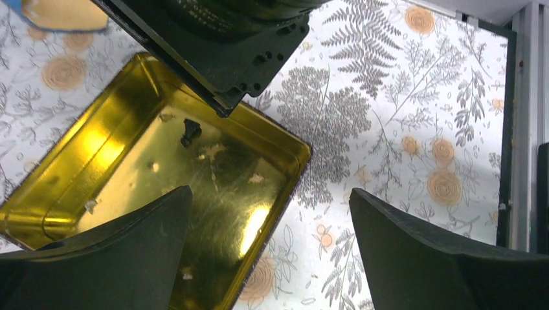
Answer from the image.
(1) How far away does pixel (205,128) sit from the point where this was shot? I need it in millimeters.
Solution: 269 mm
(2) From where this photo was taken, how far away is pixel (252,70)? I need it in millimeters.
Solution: 130 mm
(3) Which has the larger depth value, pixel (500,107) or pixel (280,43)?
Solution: pixel (500,107)
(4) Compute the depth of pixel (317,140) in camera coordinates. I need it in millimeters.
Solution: 287 mm
